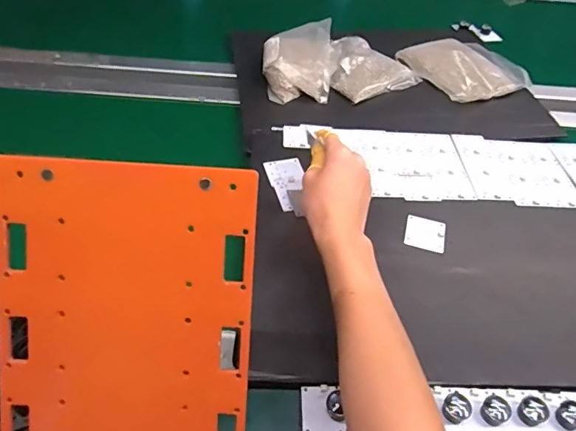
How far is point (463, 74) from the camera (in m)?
0.80
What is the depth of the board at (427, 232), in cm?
55.4
